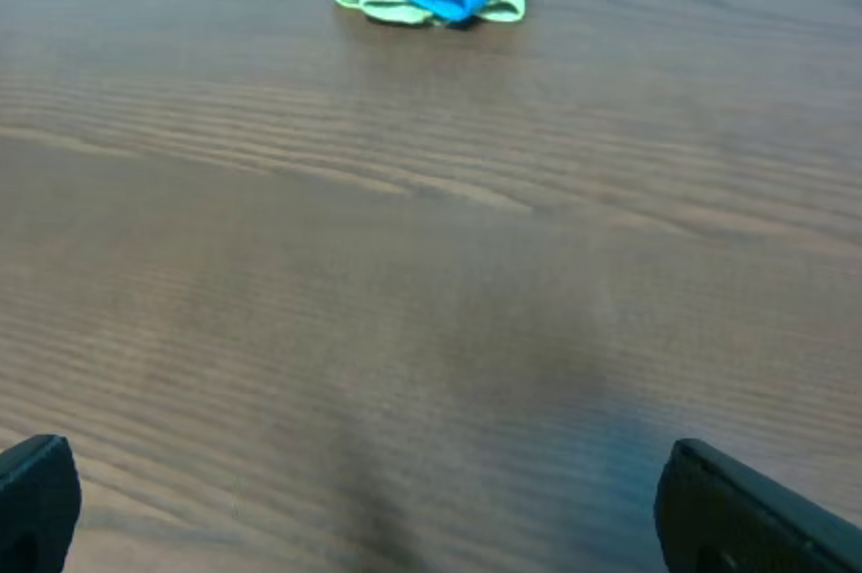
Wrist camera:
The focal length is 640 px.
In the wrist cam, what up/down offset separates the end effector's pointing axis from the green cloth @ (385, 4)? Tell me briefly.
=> 3.0 centimetres up in the wrist view.
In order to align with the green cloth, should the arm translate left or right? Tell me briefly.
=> It's right for the green cloth.
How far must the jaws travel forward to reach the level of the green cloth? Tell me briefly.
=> That'd be 39.5 centimetres.
